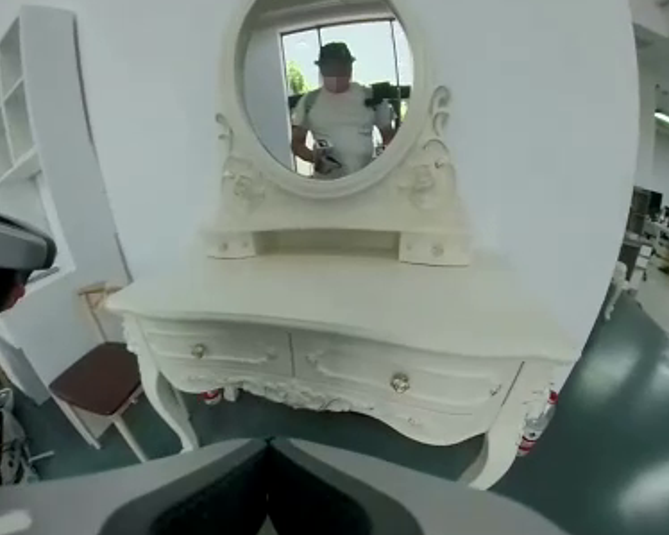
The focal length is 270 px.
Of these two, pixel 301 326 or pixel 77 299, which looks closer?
pixel 301 326

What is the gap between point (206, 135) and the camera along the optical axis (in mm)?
790

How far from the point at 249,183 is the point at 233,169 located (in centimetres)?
7.0

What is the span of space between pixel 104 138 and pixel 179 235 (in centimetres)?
57.0

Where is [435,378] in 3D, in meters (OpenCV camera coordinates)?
(0.171, 0.174, 0.419)

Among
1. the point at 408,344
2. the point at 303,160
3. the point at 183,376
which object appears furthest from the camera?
the point at 303,160

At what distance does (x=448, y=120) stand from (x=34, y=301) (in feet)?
4.739

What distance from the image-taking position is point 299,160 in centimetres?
78.0

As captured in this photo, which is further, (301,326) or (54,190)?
(54,190)

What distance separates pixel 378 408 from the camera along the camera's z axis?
0.482 m

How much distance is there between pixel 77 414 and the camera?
69.8 cm

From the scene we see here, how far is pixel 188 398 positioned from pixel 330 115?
53.41 inches

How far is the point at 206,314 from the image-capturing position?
46.6 centimetres

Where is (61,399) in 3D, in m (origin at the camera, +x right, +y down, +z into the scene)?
(-0.979, 0.458, 0.592)

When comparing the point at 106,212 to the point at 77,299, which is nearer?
the point at 77,299

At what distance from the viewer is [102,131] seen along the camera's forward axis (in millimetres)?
848

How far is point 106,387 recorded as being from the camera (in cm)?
66.0

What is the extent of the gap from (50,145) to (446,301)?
4.606ft

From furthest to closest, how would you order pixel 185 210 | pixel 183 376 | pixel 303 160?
pixel 185 210 → pixel 303 160 → pixel 183 376

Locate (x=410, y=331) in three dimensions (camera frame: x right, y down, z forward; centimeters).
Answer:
(11.8, 9.5, 40.8)

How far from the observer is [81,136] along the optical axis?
0.809 m

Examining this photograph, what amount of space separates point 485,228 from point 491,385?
46.0 cm

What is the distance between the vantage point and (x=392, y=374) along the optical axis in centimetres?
44.3
